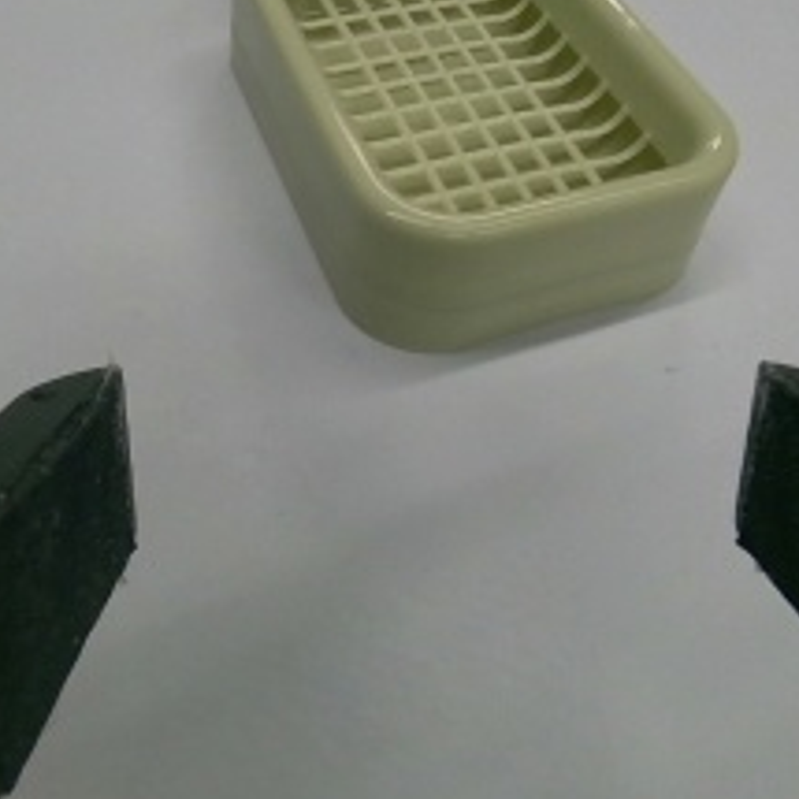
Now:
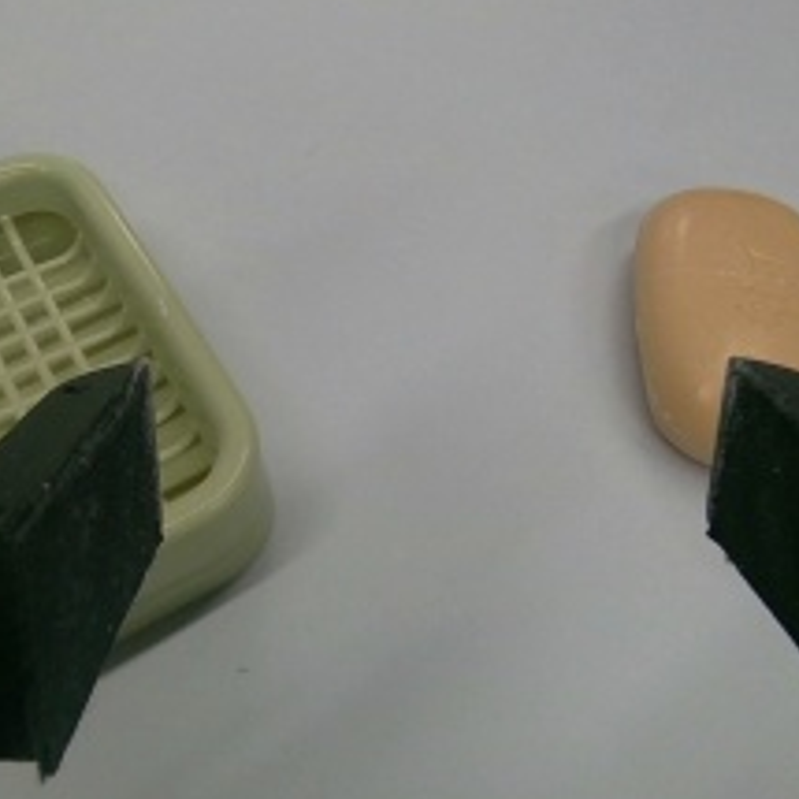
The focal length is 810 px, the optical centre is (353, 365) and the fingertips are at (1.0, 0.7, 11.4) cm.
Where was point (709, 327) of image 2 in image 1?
out of view
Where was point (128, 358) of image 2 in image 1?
[565, 79]
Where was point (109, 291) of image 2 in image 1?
[546, 21]
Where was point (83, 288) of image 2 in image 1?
[515, 18]
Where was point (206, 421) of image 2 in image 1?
[671, 123]
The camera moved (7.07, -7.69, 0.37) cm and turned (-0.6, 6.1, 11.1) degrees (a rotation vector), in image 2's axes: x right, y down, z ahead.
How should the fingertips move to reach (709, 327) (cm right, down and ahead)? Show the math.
Match in image 1: out of view, so can't triangulate
Depth by eye ≈ 20.2 cm
Right of the camera = (x − centre x) × depth ÷ focal length = (709 − 353) × 20.2 ÷ 810 = 8.9 cm
Down from the camera = (y − centre y) × depth ÷ focal length = (327 − 365) × 20.2 ÷ 810 = -0.9 cm
From the fingertips = (right, down, depth) − fingertips = (8.9, -0.9, 20.2) − (1.0, 0.7, 11.4) = (7.9, -1.6, 8.8) cm
Between the fingers? no
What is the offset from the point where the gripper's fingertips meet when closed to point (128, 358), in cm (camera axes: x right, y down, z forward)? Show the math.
Match in image 1: (565, 79)
Lens distortion: small
Corrected for the turn = (565, 79) rotated by (0.6, -6.1, -11.1) degrees = (418, 48)
Parallax in y = 48 − 358 = -310 px
Pixels from centre = 48 − 365 = -317 px
Depth = (focal length × move down − pixels from centre × move ahead) ÷ parallax = (810 × (-7.69) − (-317) × 0.37) ÷ (-310) = (-6228.9 − (-117.29)) ÷ (-310) = -6111.61 ÷ (-310) = 19.7 cm
Right of the camera = (x − centre x) × depth ÷ focal length = (128 − 353) × 19.7 ÷ 810 = -5.5 cm
Down from the camera = (y − centre y) × depth ÷ focal length = (358 − 365) × 19.7 ÷ 810 = -0.2 cm
From the fingertips = (right, down, depth) − fingertips = (-5.5, -0.2, 19.7) − (1.0, 0.7, 11.4) = (-6.5, -0.9, 8.3) cm
Between the fingers? no
